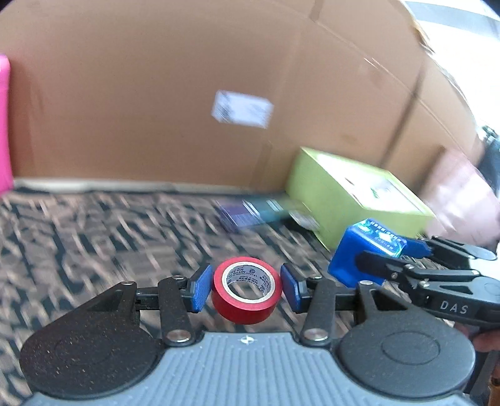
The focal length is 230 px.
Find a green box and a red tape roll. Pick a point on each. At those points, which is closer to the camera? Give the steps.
Green box: at (344, 192), depth ≈ 32.3 cm
Red tape roll: at (240, 310), depth ≈ 11.7 cm
Compare the depths: 11.7 < 32.3
Closer: red tape roll
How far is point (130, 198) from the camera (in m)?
0.313
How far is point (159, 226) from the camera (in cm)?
28.7
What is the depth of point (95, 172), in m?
0.312
